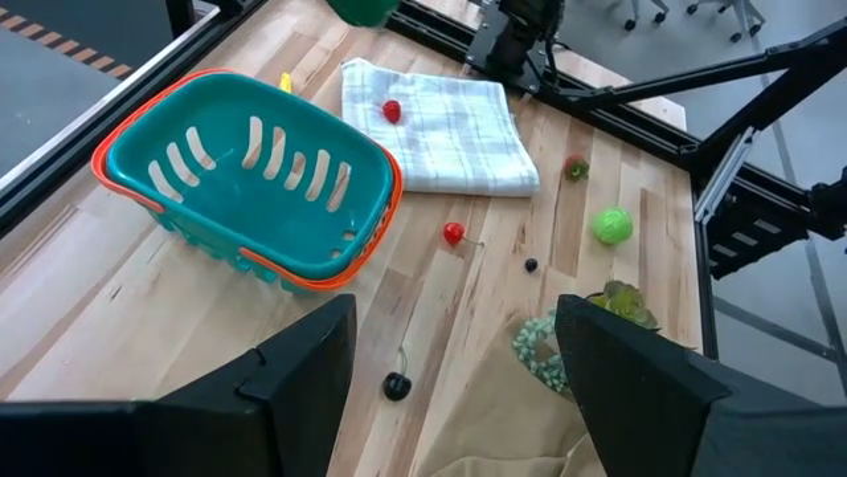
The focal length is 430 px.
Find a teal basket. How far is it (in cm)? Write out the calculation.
Position in the image: (174, 119)
Endpoints: (137, 110), (378, 244)
Size in the image = √((378 - 137)² + (244 - 110)²) = 276 px
Physical size ≈ 24.4 cm
Distance = focal length · physical size / size in the image = 430 · 24.4 / 276 = 38.0 cm
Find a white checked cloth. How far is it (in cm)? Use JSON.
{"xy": [437, 119], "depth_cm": 57.6}
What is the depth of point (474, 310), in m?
0.473
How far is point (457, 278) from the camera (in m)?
0.487
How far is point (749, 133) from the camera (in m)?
0.648
